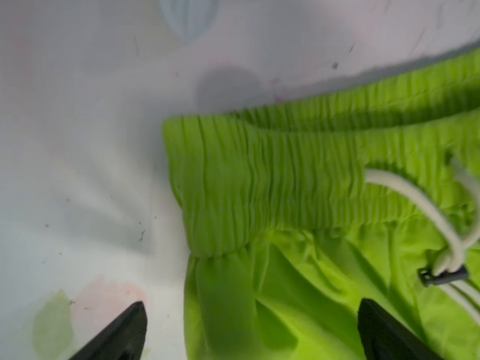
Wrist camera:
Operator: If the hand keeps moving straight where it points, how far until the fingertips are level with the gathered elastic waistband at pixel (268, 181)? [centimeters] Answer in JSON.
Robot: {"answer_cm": 4.5}
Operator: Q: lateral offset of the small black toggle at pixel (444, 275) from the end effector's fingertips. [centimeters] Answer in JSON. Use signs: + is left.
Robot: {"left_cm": -12.6}
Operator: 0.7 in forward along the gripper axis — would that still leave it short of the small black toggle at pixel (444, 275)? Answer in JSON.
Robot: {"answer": true}
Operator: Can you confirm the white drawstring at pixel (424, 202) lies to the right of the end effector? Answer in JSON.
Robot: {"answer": true}
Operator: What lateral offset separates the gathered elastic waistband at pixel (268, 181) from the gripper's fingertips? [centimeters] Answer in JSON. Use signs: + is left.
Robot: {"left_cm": -1.0}
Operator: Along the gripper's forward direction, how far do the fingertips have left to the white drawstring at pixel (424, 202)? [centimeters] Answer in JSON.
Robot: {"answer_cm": 4.5}
